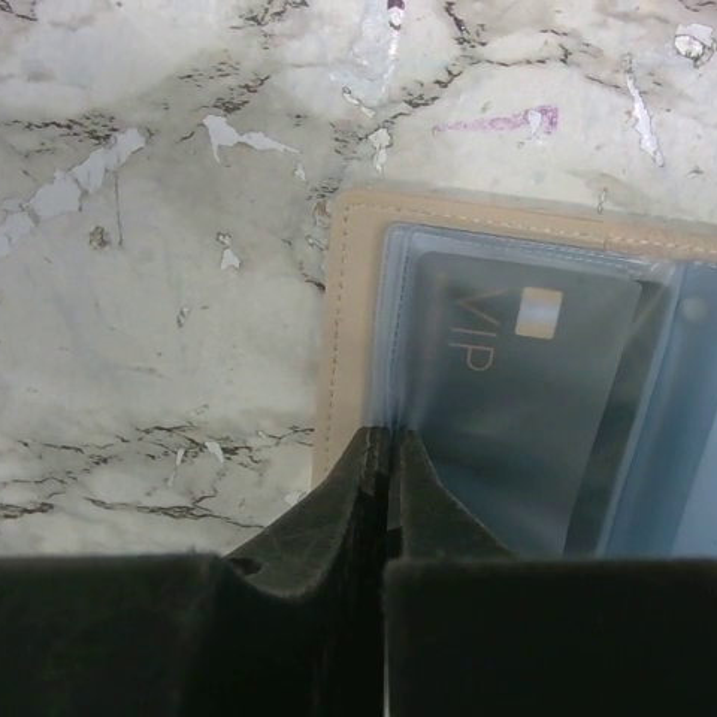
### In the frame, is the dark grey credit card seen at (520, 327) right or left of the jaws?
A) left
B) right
B) right

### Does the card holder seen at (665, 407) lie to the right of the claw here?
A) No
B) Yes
B) Yes

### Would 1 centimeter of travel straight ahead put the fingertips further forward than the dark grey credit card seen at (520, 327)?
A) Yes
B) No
B) No

